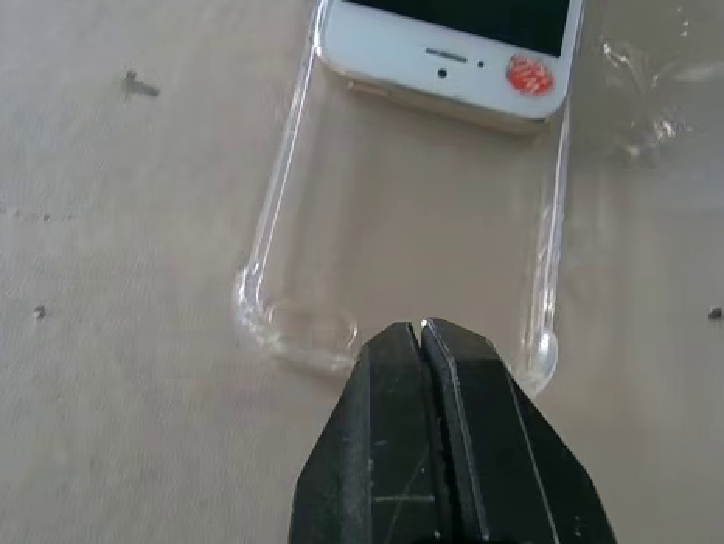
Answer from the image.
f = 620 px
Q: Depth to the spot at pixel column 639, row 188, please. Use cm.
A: about 14.9 centimetres
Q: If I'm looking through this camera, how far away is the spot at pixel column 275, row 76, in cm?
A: about 14.4 centimetres
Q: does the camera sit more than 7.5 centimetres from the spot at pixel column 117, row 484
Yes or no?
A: yes
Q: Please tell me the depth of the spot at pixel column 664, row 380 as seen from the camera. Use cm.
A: about 13.2 centimetres
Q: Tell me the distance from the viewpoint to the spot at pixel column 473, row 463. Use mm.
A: about 61 millimetres
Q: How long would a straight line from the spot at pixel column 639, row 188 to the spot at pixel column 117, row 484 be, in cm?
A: about 13.2 centimetres
